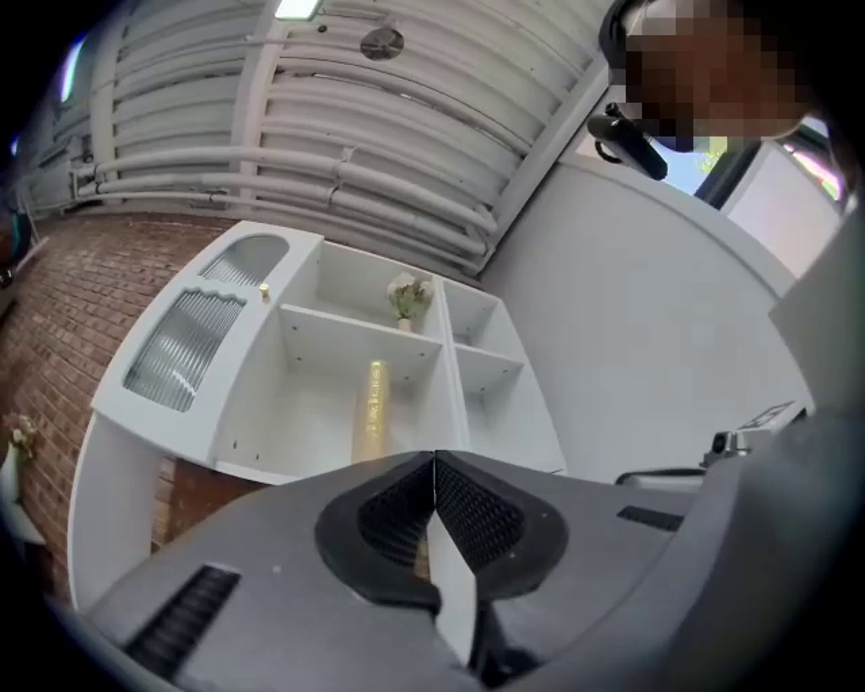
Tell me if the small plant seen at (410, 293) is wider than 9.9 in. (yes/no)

No.

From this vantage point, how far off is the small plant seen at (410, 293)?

I'd say 25.2 in.

